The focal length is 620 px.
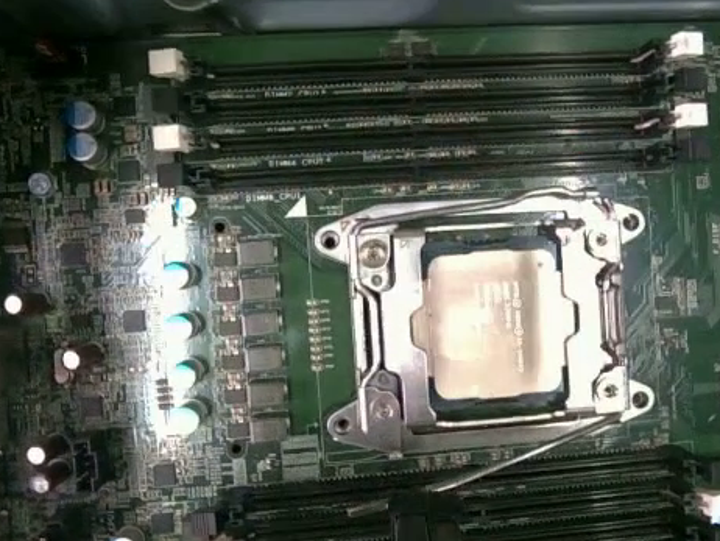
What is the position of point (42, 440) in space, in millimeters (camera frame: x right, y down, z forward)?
(-91, 49, 178)

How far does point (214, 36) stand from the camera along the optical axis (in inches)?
7.35

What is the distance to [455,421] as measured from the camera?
18.7 centimetres

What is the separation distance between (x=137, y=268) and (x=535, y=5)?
0.467ft

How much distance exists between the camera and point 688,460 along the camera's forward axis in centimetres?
18.2

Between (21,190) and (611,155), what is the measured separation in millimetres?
179

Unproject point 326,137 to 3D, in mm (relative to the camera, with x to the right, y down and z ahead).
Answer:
(-10, -39, 186)

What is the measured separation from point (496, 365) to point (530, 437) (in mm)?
27

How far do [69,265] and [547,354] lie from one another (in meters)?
0.14

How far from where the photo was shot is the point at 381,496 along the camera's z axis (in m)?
0.19

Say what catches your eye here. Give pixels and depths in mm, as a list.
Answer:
- cpu (497, 321): 183 mm
- green motherboard (281, 415): 184 mm
- metal-framed socket (376, 307): 184 mm

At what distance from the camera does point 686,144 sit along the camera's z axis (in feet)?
0.57

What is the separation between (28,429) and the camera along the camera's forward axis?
184 millimetres

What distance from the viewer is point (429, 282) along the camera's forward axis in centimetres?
18.3

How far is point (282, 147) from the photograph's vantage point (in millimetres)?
185
